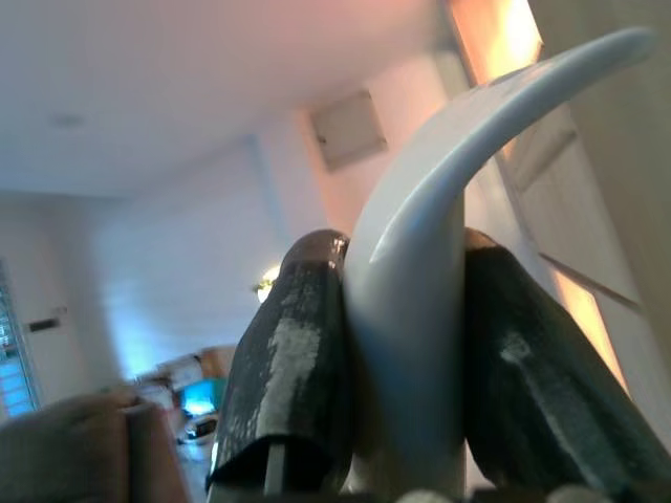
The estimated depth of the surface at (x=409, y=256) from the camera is 6.0 cm.
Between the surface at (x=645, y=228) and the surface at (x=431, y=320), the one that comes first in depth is the surface at (x=431, y=320).
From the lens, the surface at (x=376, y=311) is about 6.2 cm away.
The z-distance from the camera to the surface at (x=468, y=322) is 6.6 cm.
